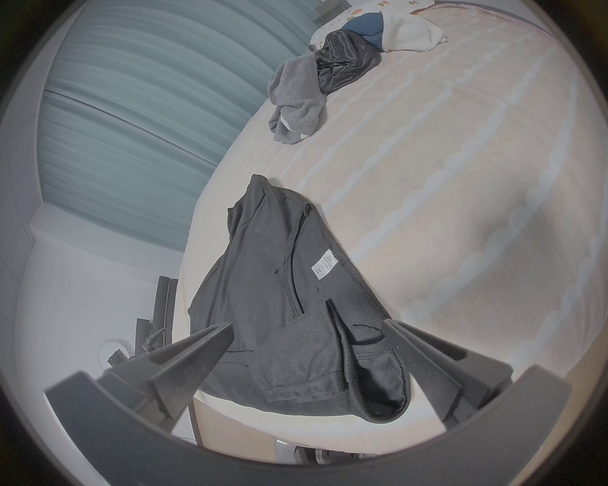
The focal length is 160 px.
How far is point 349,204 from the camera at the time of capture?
0.185 meters

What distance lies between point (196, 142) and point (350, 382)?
69.25 inches

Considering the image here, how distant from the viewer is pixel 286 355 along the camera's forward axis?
0.162 m

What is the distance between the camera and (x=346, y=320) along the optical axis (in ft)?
0.473

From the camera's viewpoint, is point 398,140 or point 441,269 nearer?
point 441,269

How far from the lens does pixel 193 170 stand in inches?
53.09

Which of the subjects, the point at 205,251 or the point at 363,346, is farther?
the point at 205,251

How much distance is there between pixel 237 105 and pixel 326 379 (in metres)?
1.620

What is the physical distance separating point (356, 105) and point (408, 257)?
27.1 centimetres

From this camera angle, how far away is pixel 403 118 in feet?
0.513

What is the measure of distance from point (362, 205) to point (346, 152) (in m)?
0.094

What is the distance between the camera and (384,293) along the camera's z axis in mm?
131

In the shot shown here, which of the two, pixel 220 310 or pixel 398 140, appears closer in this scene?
pixel 398 140

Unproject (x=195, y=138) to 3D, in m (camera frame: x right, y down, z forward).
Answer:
(-0.950, -0.924, 1.119)

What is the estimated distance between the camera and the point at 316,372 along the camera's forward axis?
0.435 feet

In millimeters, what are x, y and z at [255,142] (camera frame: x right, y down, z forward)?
(-187, -393, 560)

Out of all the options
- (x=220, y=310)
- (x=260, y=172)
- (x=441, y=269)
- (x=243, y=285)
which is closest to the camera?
(x=441, y=269)

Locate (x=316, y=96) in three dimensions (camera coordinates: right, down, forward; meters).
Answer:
(0.028, -0.317, 0.280)

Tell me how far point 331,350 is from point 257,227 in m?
0.235

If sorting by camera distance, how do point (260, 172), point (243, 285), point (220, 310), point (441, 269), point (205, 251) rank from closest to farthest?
point (441, 269) → point (243, 285) → point (220, 310) → point (260, 172) → point (205, 251)

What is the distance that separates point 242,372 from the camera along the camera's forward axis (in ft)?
0.683

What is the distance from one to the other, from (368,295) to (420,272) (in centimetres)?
4.9

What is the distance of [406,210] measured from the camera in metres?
0.137
